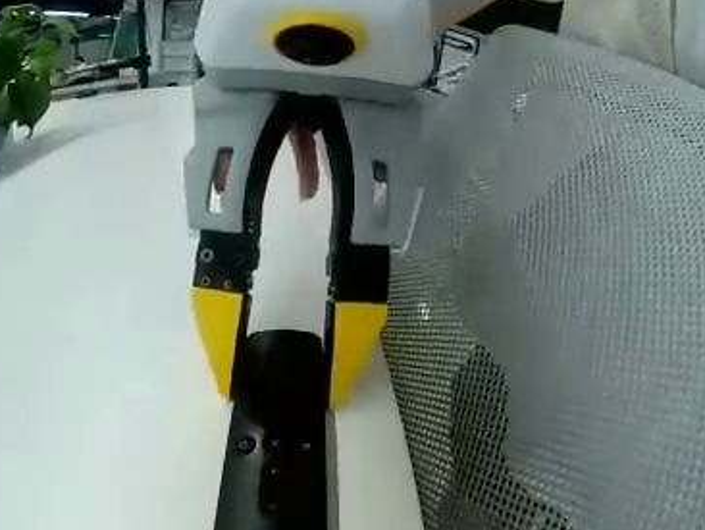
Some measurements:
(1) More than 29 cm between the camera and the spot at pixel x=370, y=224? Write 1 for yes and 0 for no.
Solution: 0
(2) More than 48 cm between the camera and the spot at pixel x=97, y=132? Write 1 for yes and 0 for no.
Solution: 1
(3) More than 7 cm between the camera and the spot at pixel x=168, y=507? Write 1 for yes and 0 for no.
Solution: 1
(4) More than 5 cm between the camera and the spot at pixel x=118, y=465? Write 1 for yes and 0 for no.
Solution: 1
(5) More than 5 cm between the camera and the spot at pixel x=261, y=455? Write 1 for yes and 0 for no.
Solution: 1
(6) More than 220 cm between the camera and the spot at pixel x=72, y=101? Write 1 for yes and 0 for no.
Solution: 0
